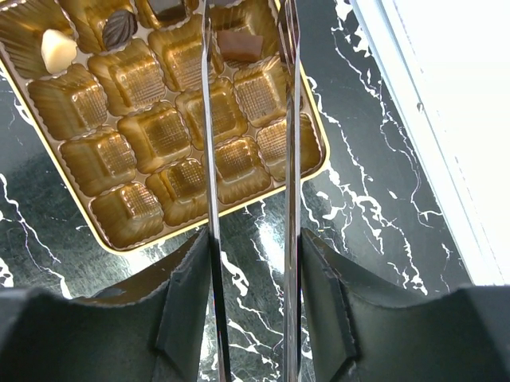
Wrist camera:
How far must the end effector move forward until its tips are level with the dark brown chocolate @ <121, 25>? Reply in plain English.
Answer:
Approx. 159 millimetres.
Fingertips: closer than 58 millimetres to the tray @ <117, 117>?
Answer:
No
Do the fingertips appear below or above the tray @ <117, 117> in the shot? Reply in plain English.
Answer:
The fingertips appear below the tray @ <117, 117> in the shot.
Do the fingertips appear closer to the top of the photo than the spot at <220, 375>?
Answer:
Yes.
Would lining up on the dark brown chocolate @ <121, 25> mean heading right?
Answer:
No
